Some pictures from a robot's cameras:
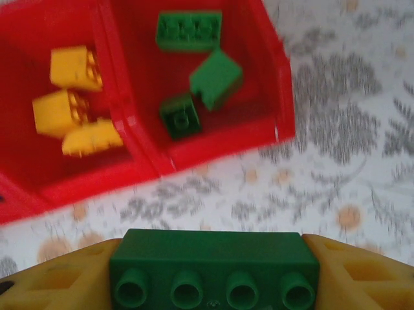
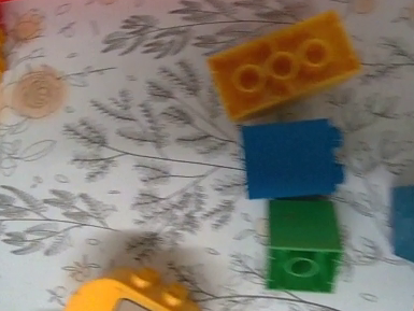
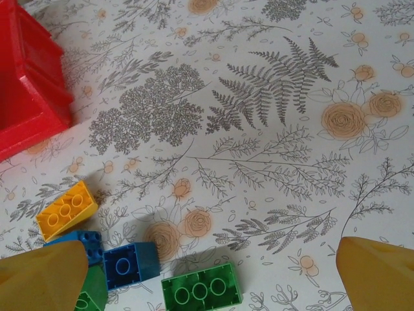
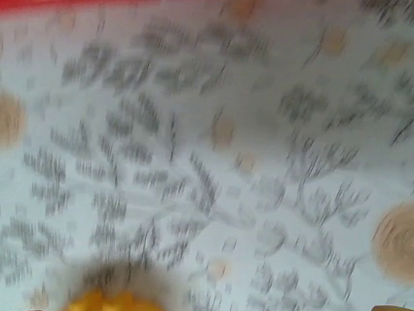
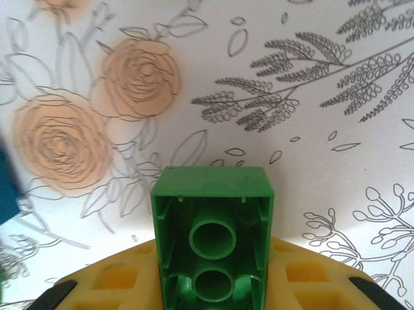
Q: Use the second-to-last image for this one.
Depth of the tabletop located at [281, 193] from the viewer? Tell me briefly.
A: About 0.19 meters from the camera.
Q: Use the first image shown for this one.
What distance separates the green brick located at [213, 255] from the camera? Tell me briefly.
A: Looks like 0.07 meters.
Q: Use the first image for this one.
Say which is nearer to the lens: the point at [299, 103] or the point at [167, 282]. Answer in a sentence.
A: The point at [167, 282] is closer.
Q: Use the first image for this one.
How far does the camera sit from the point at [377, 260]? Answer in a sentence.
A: The point at [377, 260] sits about 0.07 meters away.
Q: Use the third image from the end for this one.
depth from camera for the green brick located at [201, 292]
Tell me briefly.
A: 0.21 meters.
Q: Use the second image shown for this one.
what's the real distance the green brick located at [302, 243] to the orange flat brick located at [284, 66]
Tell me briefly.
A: About 0.08 meters, straight-line.
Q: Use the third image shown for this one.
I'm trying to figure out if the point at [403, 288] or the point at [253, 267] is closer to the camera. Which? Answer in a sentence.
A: The point at [403, 288] is closer.
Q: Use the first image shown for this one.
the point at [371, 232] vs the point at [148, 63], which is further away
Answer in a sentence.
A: The more distant is the point at [148, 63].
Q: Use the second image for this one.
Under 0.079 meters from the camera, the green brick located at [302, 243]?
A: No
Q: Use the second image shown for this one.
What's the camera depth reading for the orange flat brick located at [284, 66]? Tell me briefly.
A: Around 0.20 meters.
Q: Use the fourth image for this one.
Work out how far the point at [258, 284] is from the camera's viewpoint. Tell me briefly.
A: Estimated at 0.19 meters.
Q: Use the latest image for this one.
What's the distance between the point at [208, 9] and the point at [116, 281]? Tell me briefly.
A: About 0.09 meters.
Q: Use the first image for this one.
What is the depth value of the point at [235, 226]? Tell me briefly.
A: Close to 0.24 meters.
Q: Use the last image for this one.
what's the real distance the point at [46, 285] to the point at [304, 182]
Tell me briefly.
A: Somewhere around 0.13 meters.
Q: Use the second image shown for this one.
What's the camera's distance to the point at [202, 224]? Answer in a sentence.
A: That's 0.21 meters.
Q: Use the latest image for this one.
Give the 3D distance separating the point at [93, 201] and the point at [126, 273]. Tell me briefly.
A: Somewhere around 0.04 meters.
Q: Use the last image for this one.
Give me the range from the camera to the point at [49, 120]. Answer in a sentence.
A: The point at [49, 120] sits about 0.09 meters away.
